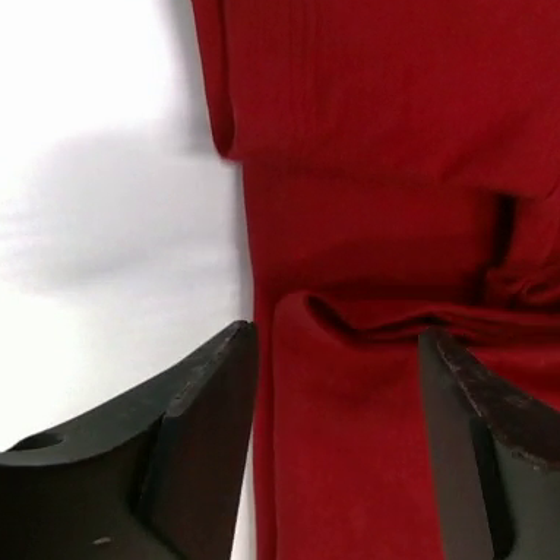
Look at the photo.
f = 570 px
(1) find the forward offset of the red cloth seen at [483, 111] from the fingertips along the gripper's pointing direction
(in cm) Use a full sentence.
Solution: For the fingertips to be even with the red cloth seen at [483, 111], the arm must advance 6.9 cm.
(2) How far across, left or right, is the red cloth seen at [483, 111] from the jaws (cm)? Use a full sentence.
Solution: Centering the tool tip on the red cloth seen at [483, 111] calls for a sideways translation of 4.4 cm right.
